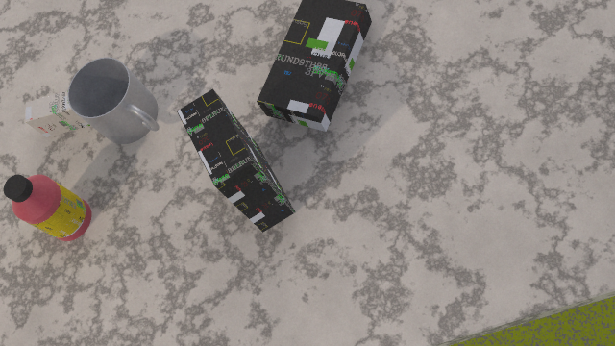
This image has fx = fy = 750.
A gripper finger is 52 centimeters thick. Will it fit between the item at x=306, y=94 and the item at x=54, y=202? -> no
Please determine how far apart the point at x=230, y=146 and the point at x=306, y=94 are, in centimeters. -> 17 centimeters
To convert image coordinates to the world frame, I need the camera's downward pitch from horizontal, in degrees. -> 63°
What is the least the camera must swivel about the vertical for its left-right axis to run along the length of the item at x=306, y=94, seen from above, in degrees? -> 67°
